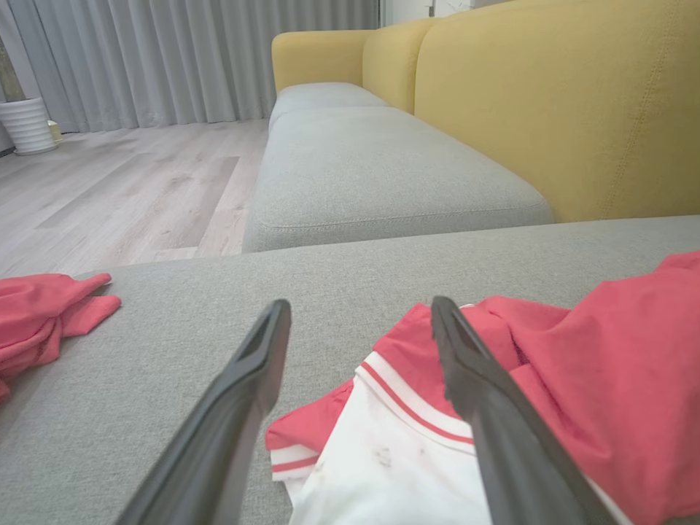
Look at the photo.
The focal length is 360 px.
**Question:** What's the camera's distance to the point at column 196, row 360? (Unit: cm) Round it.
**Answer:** Its depth is about 26 cm.

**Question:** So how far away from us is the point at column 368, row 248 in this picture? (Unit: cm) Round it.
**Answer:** About 42 cm.

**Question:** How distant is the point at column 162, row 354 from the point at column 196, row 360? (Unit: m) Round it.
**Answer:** Approximately 0.03 m.

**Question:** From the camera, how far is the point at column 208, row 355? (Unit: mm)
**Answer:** Depth: 268 mm.

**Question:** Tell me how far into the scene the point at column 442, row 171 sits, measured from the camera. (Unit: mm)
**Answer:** That's 688 mm.

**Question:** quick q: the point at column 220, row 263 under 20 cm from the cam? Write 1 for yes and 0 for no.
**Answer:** 0

